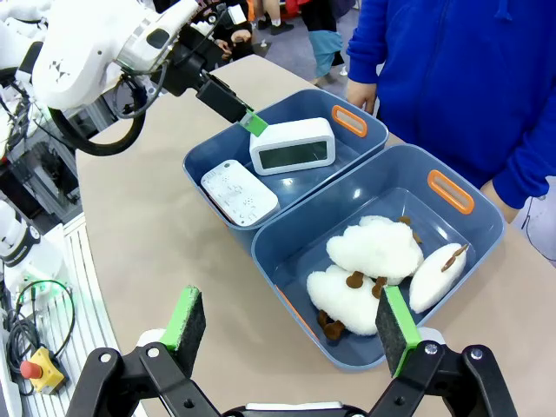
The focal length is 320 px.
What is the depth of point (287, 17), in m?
3.116
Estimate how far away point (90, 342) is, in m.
0.554
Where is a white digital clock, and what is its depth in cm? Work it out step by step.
Location: (298, 145)
Edge pixels: (250, 152), (334, 140)
Apparent span = sqrt((334 - 250)**2 + (152 - 140)**2) = 85 px
Real span ~ 13.1 cm
Depth = focal length * real span / apparent span = 320 * 13.1 / 85 = 49.3 cm
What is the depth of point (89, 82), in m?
0.294
